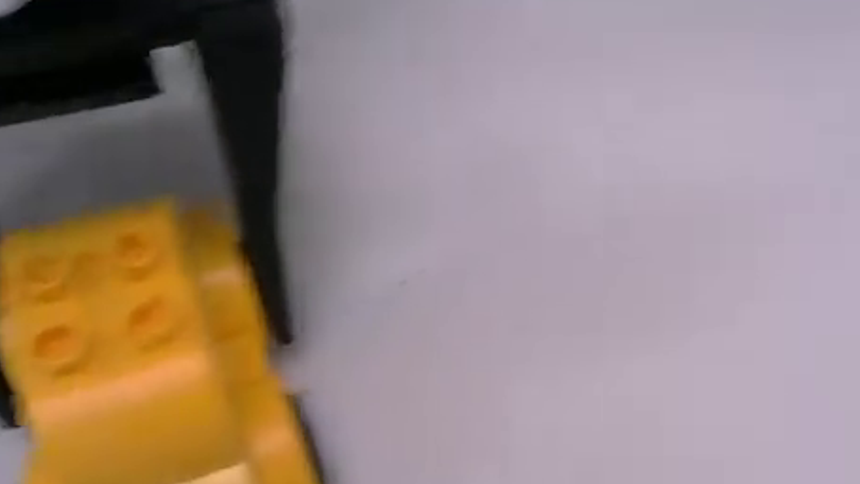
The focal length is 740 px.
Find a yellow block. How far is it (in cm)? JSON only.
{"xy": [169, 471], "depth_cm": 14.6}
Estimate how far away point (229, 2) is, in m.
0.15
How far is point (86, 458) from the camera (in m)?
0.14
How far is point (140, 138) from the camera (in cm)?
23.1
